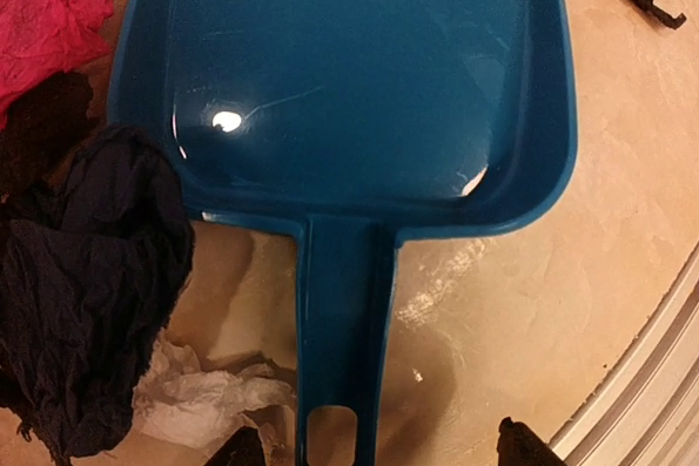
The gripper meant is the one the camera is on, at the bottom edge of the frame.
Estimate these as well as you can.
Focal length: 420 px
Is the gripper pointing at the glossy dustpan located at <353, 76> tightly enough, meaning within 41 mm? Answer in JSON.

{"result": false}

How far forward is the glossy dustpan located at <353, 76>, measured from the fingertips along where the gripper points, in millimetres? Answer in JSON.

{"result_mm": 53}

